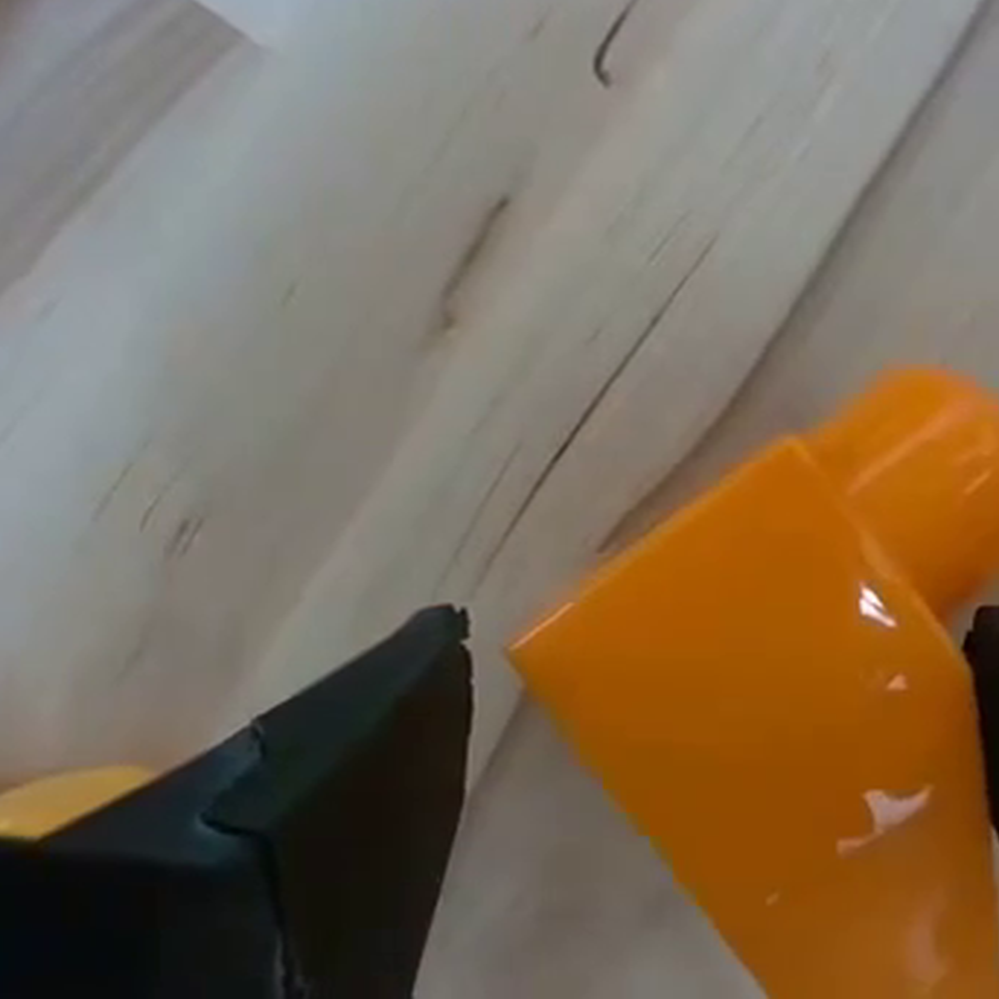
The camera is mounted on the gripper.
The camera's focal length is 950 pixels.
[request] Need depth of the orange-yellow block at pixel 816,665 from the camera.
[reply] 9.6 cm
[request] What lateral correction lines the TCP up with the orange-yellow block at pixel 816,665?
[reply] right: 0.9 cm
